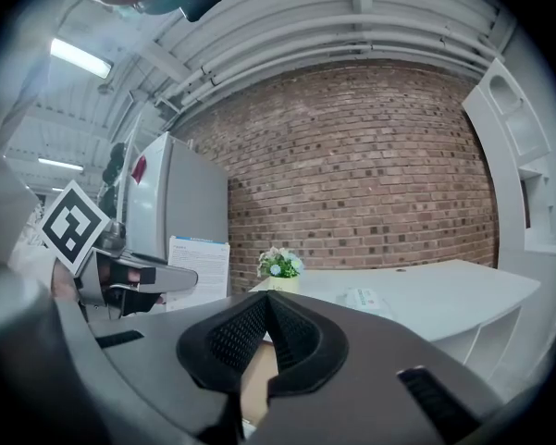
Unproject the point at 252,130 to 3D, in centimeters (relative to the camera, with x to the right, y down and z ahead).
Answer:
(-21.0, -76.0, 102.1)

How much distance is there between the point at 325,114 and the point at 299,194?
0.640 meters

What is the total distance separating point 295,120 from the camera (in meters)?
0.907

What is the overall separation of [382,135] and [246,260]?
1294mm

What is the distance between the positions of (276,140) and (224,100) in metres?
0.929

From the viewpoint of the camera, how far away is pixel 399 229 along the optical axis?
27.20 inches

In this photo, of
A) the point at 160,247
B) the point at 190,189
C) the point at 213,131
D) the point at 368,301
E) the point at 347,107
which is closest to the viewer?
the point at 368,301

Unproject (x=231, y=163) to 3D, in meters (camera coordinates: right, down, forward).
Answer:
(-0.382, -0.493, 1.072)

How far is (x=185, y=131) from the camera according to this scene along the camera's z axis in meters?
1.344

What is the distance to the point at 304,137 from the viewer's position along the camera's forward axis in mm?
886

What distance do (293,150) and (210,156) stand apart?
793 mm

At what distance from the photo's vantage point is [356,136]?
77.4 centimetres

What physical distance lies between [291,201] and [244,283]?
0.703m

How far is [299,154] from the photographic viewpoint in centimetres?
89.7

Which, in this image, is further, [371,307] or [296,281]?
[296,281]

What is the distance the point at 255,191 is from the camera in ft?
3.253

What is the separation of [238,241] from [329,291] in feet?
2.409

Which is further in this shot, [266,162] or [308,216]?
[266,162]

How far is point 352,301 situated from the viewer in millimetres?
342

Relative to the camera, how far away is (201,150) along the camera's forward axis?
120.8cm

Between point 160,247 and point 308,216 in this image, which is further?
point 308,216

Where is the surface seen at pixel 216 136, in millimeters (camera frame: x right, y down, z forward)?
(-594, -834, 1151)

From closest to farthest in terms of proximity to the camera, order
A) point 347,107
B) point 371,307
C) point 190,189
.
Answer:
point 371,307, point 190,189, point 347,107
